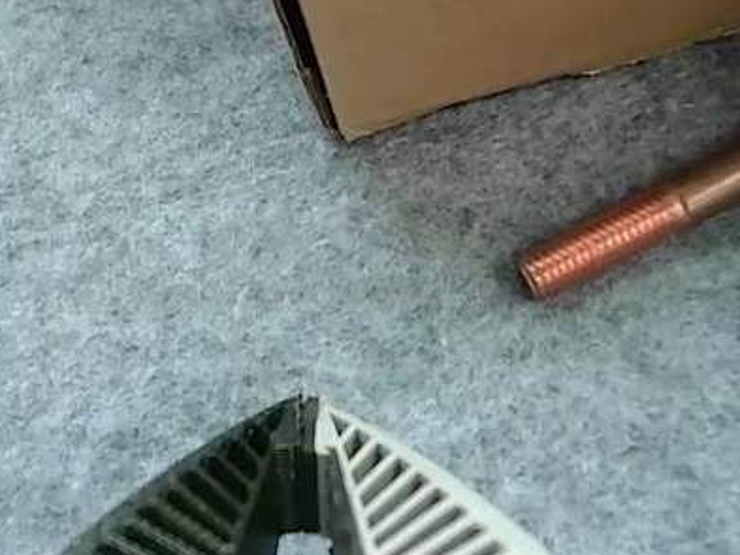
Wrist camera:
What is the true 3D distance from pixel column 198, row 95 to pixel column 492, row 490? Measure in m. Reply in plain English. approx 0.100 m
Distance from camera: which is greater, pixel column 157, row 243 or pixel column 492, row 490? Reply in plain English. I'd go with pixel column 157, row 243.
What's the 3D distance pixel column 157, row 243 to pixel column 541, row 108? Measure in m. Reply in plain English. Roughly 0.080 m.
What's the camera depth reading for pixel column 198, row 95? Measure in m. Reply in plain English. Around 0.179 m.
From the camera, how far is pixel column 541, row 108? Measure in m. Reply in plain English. Depth: 0.167 m.
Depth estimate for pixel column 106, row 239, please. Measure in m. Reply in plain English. The camera is 0.169 m from pixel column 106, row 239.
